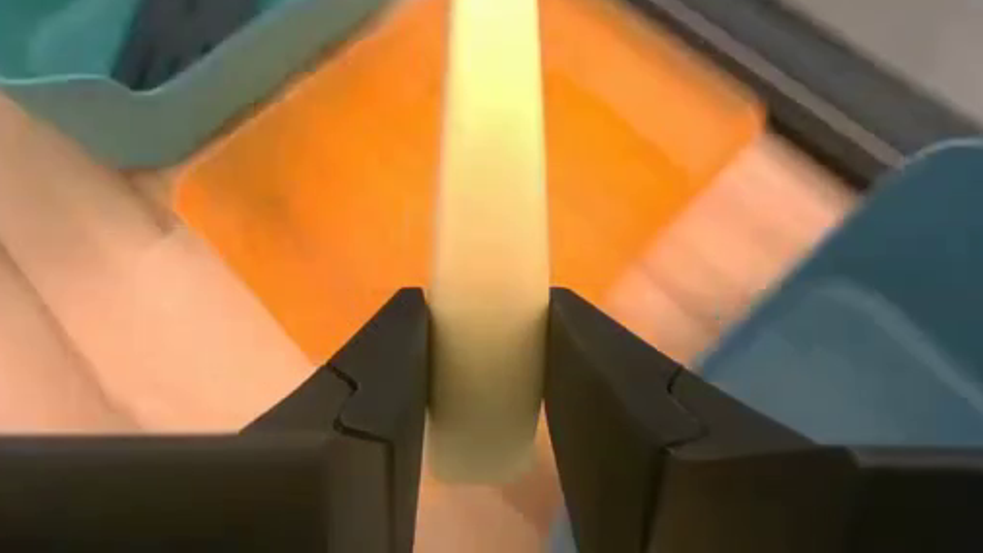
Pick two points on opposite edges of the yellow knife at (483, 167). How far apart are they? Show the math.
Actual span ≈ 1.8 cm
Endpoints: (439, 165), (546, 172)
Span in pixels = √((546 - 439)² + (172 - 165)²) = 107 px
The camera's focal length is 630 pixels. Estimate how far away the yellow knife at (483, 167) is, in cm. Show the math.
Distance from the camera = focal length · actual span / span in pixels = 630 · 1.8 / 107 = 10.6 cm
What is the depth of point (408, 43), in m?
0.41
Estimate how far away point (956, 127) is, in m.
0.38
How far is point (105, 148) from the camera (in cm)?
33.7
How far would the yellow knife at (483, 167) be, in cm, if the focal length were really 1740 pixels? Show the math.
Distance from the camera = focal length · actual span / span in pixels = 1740 · 1.8 / 107 = 29.3 cm
